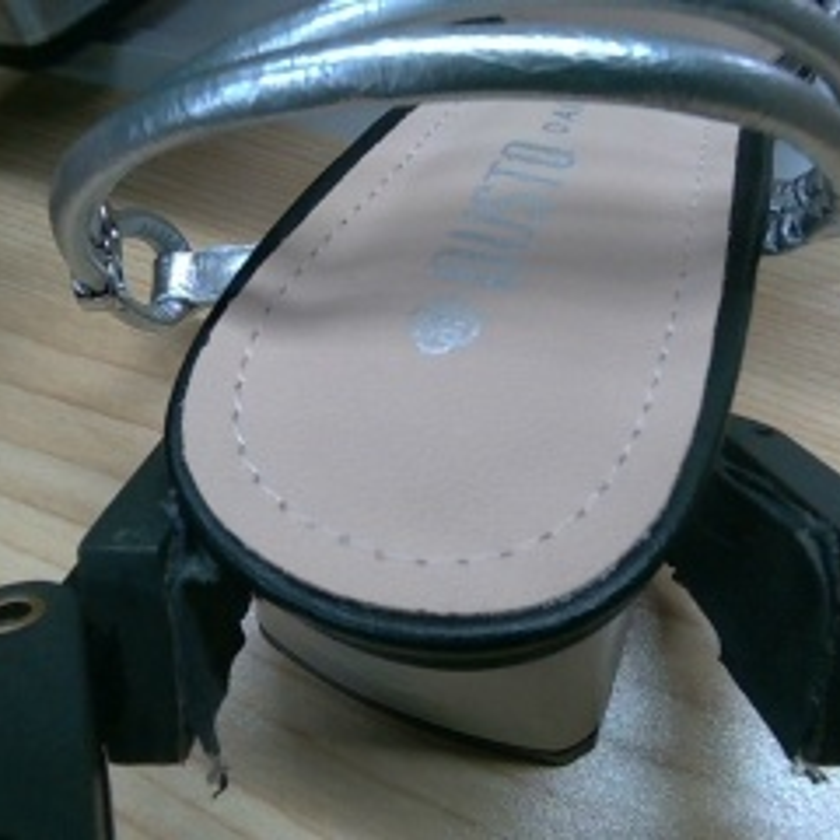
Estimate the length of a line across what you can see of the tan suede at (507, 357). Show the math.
Real span ≈ 4.4 cm
Edge pixels: (229, 311), (702, 390)
Apparent span = sqrt((702 - 229)^2 + (390 - 311)^2) = 480 px
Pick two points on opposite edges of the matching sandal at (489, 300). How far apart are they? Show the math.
Real span ≈ 5.4 cm
Edge pixels: (115, 115), (726, 418)
Apparent span = sqrt((726 - 115)^2 + (418 - 115)^2) = 682 px
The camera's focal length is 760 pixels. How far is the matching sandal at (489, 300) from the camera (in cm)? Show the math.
Depth = focal length * real span / apparent span = 760 * 5.4 / 682 = 6.0 cm
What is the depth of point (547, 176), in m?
0.080
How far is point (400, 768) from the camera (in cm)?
10.1
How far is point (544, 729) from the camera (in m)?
0.084
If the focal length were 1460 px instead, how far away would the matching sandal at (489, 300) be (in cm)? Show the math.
Depth = focal length * real span / apparent span = 1460 * 5.4 / 682 = 11.6 cm
